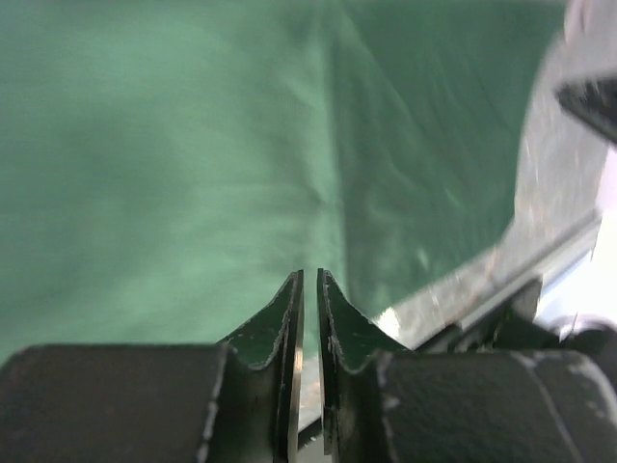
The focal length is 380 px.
Input: Please report the distance between the lens and pixel (x=470, y=128).
Output: 32.4 centimeters
Input: Who's farther from the camera here, pixel (x=97, y=125) or pixel (x=494, y=234)?
Output: pixel (x=494, y=234)
Input: Camera-to-pixel (x=320, y=253) range?
Output: 26.6 centimeters
Input: Can you tell me which is farther away, pixel (x=396, y=313) or pixel (x=151, y=225)?
Output: pixel (x=396, y=313)
Input: Tell me the distance between the camera and pixel (x=189, y=284).
Output: 21.4 centimeters
